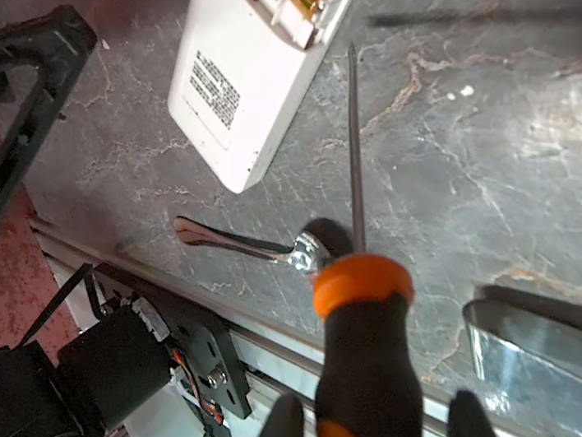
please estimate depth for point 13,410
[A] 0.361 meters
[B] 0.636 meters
[A]
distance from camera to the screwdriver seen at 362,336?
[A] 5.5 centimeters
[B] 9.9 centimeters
[B]
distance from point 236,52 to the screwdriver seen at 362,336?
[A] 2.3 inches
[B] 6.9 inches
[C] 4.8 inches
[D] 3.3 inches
[C]
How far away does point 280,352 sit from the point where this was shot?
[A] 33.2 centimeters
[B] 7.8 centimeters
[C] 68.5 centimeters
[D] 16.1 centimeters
[A]
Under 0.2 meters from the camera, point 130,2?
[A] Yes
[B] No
[B]
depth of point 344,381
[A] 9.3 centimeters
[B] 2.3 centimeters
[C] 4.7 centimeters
[A]
